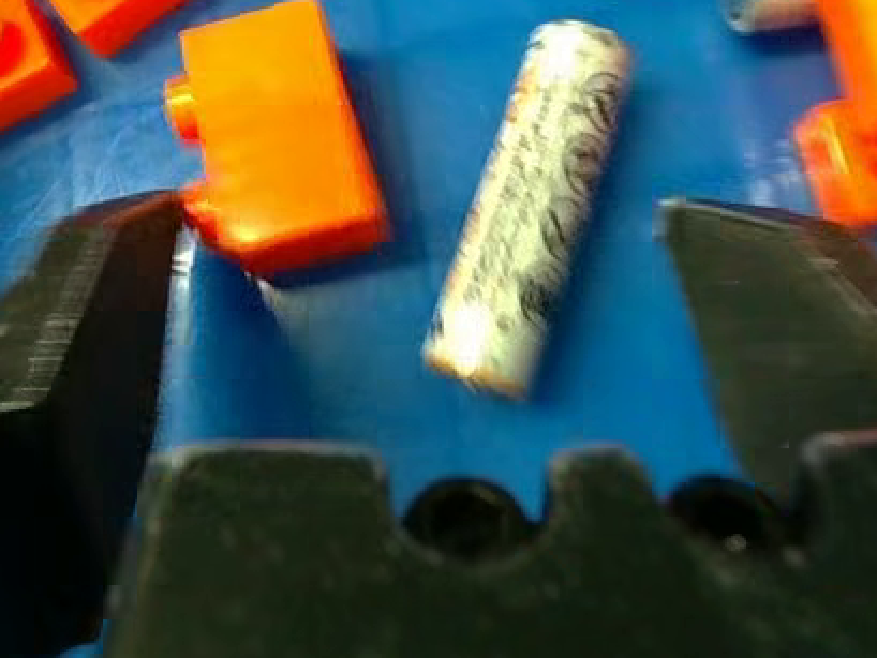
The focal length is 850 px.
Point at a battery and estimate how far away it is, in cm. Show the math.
Position in the image: (532, 206)
Edges: (470, 385), (592, 26)
Apparent size = sqrt((592 - 470)^2 + (385 - 26)^2) = 379 px
True size ≈ 4.8 cm
Distance from the camera = focal length * true size / apparent size = 850 * 4.8 / 379 = 10.8 cm
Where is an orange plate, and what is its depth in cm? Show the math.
Position in the image: (288, 198)
Edges: (231, 17), (302, 265)
Apparent size = sqrt((302 - 231)^2 + (265 - 17)^2) = 258 px
True size ≈ 3.4 cm
Distance from the camera = focal length * true size / apparent size = 850 * 3.4 / 258 = 11.2 cm
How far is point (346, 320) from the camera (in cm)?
11.1
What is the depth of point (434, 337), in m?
0.103
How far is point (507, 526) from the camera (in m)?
0.056
